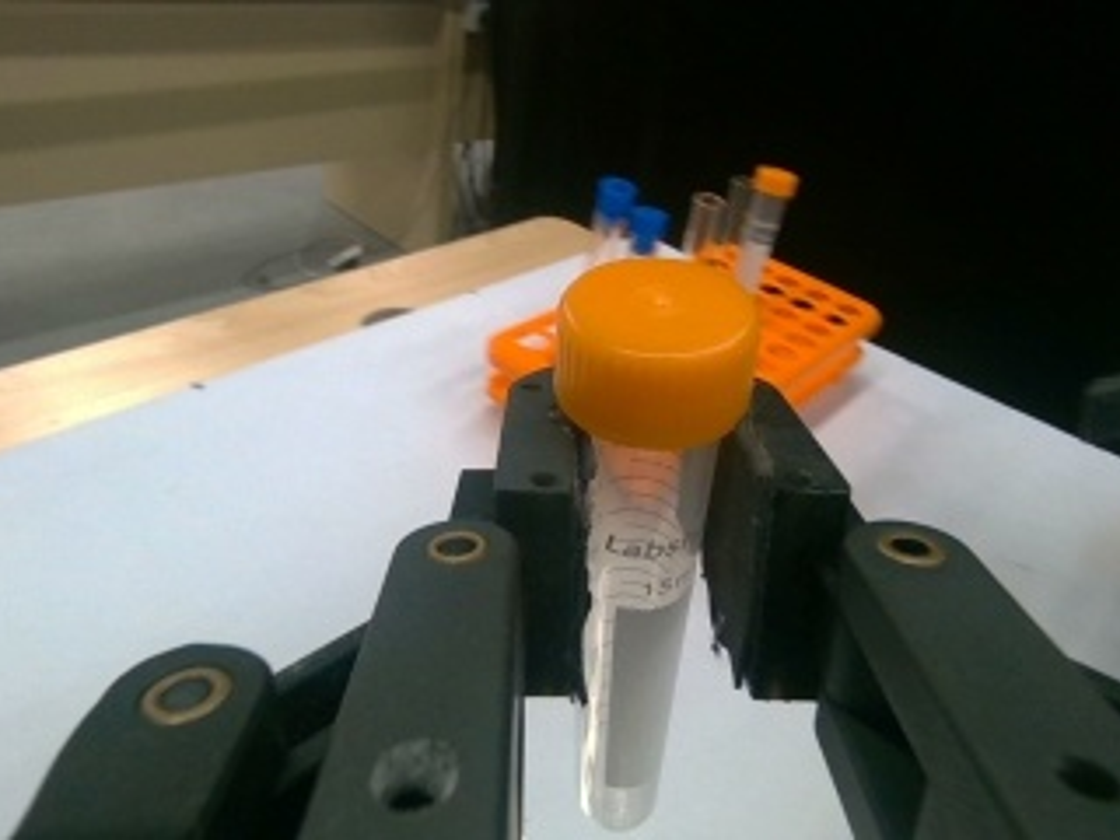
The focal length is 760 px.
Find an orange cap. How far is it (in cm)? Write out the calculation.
Pixel: (656, 320)
Edges: (559, 349), (755, 359)
Apparent size = √((755 − 559)² + (359 − 349)²) = 196 px
True size ≈ 2.2 cm
Distance from the camera = focal length × true size ÷ apparent size = 760 × 2.2 ÷ 196 = 8.5 cm
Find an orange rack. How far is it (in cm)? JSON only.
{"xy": [820, 320], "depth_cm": 46.5}
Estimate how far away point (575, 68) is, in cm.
140.7
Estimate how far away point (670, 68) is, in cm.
127.3
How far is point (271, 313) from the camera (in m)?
0.517
